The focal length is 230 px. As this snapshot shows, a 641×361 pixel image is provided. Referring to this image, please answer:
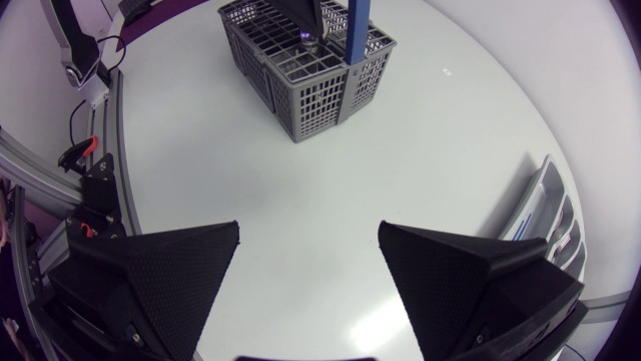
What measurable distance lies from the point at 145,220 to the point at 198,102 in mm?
206

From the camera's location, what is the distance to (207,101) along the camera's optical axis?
1.102 feet

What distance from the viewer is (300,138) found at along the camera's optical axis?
296 mm

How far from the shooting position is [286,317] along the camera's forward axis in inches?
8.82

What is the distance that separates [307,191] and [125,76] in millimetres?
514

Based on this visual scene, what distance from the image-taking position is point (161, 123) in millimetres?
321

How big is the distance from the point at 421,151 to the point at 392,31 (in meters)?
0.31

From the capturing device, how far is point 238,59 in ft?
1.05

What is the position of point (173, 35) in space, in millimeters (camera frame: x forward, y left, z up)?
(425, 347, 336)

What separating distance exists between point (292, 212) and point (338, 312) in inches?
5.30

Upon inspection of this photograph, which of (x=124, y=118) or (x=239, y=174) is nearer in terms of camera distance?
(x=239, y=174)

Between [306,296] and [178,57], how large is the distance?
49.9 centimetres

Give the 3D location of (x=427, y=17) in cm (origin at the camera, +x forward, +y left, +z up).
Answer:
(47.2, -32.3, 42.2)

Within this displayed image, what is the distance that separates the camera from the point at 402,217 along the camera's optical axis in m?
0.27

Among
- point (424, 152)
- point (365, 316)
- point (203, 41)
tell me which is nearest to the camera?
point (365, 316)

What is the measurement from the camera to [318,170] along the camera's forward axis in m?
0.29

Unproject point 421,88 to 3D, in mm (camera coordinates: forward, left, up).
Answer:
(356, -196, 143)

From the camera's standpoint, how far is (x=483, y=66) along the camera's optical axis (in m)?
0.41

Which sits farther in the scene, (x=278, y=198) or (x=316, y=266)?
(x=278, y=198)

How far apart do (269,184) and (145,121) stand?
268 millimetres

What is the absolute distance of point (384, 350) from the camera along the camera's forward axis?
0.672ft

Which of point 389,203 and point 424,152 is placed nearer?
point 389,203

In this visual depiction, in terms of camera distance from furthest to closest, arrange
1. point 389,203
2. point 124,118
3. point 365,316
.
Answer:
point 124,118 → point 389,203 → point 365,316
